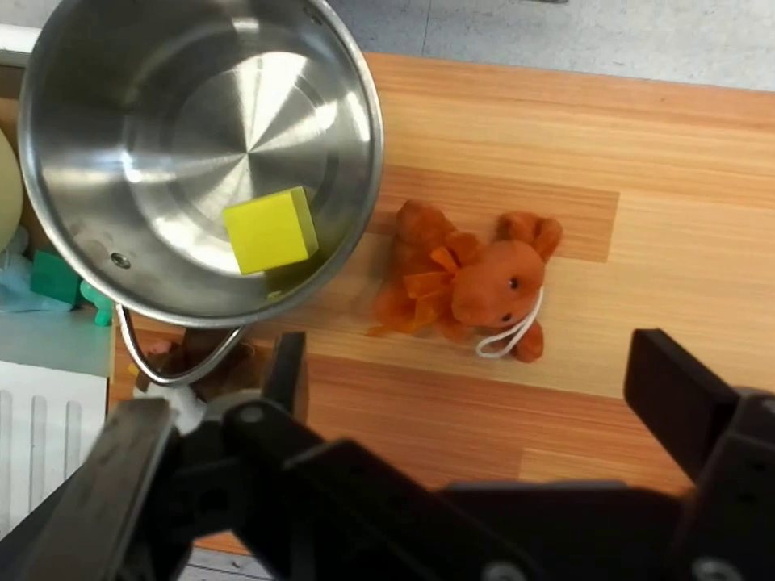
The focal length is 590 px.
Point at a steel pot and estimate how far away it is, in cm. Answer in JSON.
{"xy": [182, 122], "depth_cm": 27.1}
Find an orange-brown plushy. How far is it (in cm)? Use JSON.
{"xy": [488, 282], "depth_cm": 24.7}
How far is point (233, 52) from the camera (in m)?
0.256
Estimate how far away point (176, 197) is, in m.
0.275
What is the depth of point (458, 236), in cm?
25.8
